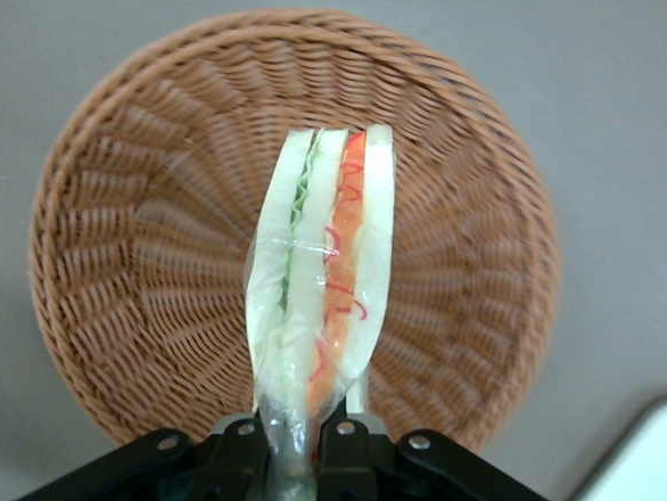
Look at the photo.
(1) Along the viewing direction, how far away is the point at (658, 462)? Give it in centimeters.
Solution: About 32.3 centimetres.
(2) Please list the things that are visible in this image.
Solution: The image shows a wrapped sandwich, a round wicker basket, a black gripper, a grey surface and part of a pale object in the lower right corner.
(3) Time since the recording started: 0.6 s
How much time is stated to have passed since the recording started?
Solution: The stated time since the recording started is 0.6 s.
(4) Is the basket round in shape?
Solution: Yes, the basket is round.
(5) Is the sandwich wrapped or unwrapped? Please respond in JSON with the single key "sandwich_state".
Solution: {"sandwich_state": "wrapped"}
